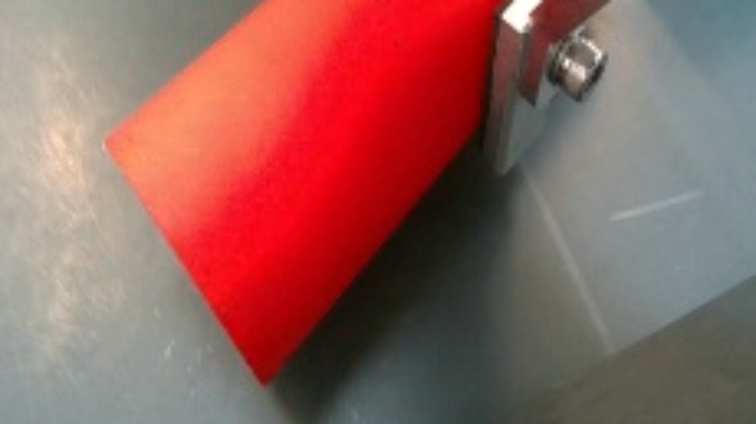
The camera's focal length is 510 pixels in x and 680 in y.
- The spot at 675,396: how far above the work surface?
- 2.3 centimetres
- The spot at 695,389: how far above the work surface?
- 2.3 centimetres
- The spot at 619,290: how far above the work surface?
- 0.0 centimetres
